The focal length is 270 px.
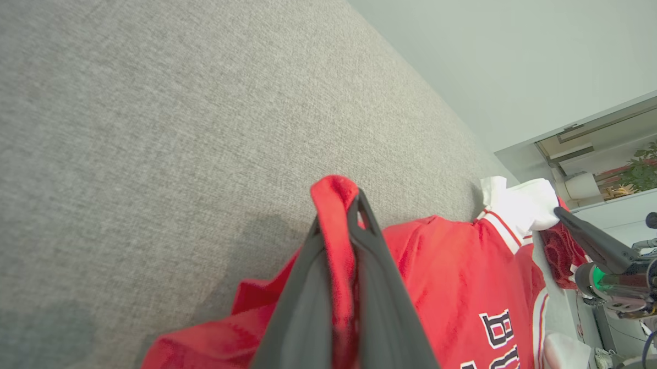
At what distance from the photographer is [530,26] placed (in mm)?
505

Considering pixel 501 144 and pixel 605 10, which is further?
pixel 501 144

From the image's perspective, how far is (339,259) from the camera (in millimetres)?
76

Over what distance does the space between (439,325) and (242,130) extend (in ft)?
0.56

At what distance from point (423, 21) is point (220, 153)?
56.6 centimetres

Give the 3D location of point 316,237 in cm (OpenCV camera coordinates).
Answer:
(-0.3, 1.6, 8.1)

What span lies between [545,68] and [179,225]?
77.9 cm

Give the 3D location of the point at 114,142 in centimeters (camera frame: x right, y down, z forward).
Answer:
(-7.8, -1.5, 9.7)

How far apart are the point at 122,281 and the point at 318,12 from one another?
0.22 m

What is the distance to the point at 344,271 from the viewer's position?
0.07m

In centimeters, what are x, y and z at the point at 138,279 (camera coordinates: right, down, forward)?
(-6.5, 3.3, 9.1)

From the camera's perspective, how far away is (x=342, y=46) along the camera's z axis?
0.22m

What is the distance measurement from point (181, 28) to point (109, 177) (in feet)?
0.27

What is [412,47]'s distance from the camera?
0.57 metres

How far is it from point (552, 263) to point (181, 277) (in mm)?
564

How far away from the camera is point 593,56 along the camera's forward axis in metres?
0.54

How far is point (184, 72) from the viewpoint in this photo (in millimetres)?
122

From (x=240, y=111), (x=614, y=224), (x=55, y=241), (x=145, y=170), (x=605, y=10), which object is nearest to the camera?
(x=55, y=241)

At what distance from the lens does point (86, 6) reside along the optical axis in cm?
10.4

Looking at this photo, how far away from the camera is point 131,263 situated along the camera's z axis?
0.09 m

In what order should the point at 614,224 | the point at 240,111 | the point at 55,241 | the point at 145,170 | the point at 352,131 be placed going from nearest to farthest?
the point at 55,241, the point at 145,170, the point at 240,111, the point at 352,131, the point at 614,224

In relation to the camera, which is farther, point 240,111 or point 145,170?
point 240,111

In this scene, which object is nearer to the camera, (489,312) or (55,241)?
(55,241)
